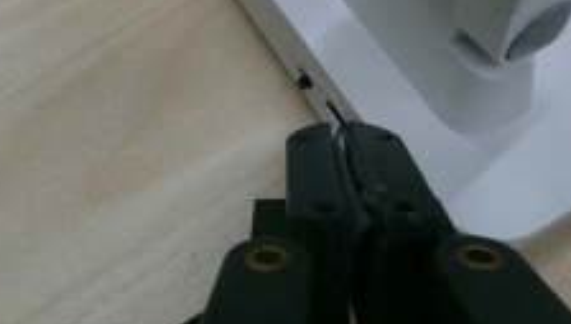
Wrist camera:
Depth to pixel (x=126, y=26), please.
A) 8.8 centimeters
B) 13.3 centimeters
B) 13.3 centimeters
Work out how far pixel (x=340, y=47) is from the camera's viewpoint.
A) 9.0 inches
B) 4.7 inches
B) 4.7 inches
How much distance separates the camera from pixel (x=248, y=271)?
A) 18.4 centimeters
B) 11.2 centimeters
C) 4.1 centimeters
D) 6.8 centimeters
D) 6.8 centimeters
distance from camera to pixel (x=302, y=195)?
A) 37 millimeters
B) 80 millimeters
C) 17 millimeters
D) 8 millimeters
B) 80 millimeters
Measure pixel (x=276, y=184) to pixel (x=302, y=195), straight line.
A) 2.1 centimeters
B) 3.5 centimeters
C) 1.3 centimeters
B) 3.5 centimeters
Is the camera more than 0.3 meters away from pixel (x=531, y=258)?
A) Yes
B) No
B) No
